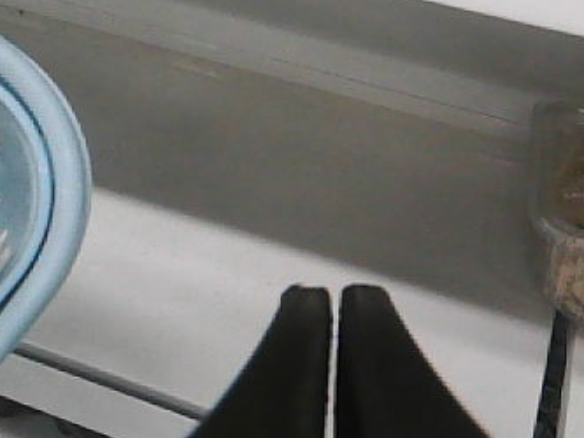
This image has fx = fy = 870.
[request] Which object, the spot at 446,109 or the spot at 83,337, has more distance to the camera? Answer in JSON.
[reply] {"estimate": "spot at 446,109"}
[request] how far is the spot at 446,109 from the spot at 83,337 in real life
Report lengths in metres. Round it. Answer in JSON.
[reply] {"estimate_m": 0.34}
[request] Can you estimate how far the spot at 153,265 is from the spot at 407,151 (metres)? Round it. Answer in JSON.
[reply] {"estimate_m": 0.23}
